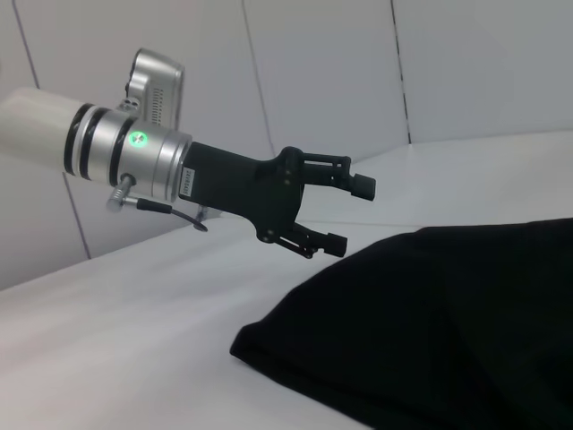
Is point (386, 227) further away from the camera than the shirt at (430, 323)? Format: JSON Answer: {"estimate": true}
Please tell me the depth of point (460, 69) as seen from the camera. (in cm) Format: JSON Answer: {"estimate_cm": 116.2}
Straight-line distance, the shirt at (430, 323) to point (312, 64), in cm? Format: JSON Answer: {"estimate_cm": 83.8}
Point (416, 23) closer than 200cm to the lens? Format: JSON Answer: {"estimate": true}
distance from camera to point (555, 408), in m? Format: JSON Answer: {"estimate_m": 0.261}
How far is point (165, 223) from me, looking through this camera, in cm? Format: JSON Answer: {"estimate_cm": 94.7}
